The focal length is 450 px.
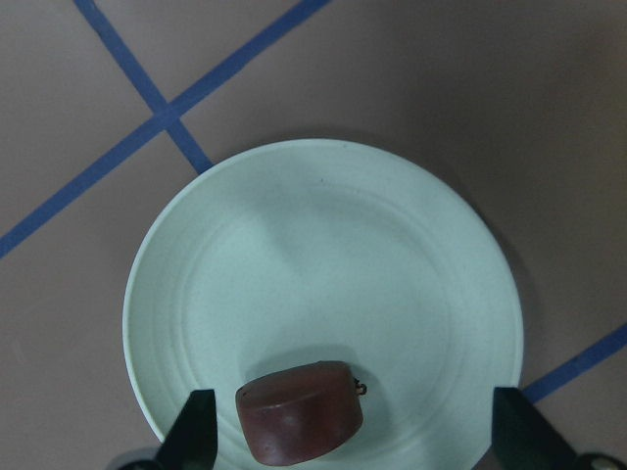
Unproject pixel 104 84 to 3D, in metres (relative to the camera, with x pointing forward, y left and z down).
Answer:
(0.250, 0.118, -0.083)

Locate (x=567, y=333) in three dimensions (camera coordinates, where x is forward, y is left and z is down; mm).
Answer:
(237, -131, 52)

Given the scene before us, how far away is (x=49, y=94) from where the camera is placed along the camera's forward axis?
0.830 ft

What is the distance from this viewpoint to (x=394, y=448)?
243mm

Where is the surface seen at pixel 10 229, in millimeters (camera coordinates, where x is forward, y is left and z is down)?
(262, 178, -3)

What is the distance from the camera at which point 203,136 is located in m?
0.25

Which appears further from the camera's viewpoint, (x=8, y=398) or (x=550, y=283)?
(x=8, y=398)

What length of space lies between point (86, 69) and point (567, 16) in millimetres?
254

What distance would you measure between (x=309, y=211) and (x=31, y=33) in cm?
18.5

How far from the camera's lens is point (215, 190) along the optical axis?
0.23 meters

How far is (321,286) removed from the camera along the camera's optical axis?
0.25 m

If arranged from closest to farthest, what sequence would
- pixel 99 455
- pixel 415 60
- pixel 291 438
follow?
pixel 291 438, pixel 415 60, pixel 99 455

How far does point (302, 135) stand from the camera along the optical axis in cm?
24.2

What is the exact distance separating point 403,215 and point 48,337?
0.22m

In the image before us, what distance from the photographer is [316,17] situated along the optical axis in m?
0.24

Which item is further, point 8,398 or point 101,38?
point 8,398

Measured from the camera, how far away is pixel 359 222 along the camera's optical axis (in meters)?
0.24

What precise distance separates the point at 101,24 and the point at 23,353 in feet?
0.64

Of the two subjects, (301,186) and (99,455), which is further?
(99,455)

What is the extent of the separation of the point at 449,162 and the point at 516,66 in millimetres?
58

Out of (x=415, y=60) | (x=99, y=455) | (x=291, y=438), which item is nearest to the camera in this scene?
(x=291, y=438)

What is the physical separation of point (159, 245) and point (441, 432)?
0.577ft

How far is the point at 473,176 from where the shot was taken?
0.23m
